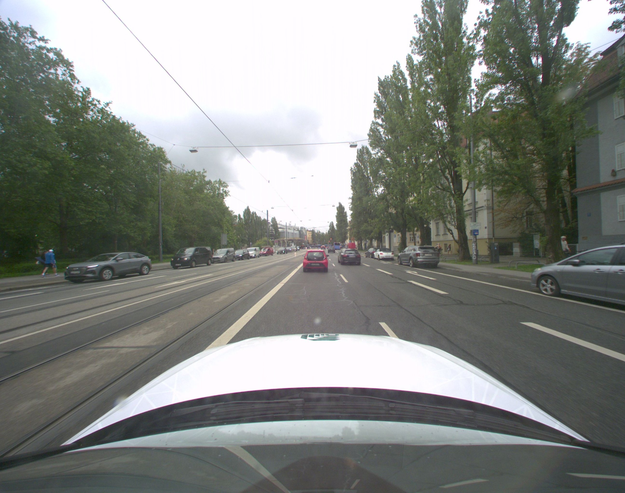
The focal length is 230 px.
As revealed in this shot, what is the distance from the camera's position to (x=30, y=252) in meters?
22.7

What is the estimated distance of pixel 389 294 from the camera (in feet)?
24.8

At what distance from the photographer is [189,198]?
157ft

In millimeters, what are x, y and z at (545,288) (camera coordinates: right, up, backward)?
(7277, -1358, -7432)

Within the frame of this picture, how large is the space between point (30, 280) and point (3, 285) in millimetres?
2078

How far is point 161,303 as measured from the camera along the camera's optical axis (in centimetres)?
664

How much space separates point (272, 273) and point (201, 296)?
660cm

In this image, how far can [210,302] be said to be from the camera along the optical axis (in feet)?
21.5

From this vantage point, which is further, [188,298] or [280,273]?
[280,273]

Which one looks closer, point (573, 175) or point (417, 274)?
point (417, 274)

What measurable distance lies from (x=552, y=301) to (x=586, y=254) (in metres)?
1.60

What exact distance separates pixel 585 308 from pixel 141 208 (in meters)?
34.3

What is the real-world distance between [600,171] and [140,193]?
133 ft

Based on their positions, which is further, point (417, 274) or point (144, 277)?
point (144, 277)

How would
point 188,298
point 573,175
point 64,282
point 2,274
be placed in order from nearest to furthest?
1. point 188,298
2. point 64,282
3. point 2,274
4. point 573,175

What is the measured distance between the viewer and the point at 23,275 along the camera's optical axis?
15.3 meters

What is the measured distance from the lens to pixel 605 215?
16251 mm

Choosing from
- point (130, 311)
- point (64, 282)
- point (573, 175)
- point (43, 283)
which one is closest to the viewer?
point (130, 311)

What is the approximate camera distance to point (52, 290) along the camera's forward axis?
10159 mm

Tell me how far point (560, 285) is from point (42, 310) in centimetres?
1459

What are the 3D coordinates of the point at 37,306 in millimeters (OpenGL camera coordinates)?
(-8020, -1732, -6701)

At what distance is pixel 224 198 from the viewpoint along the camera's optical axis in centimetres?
5637

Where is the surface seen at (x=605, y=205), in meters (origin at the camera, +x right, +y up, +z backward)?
(20.07, 2.73, -16.26)
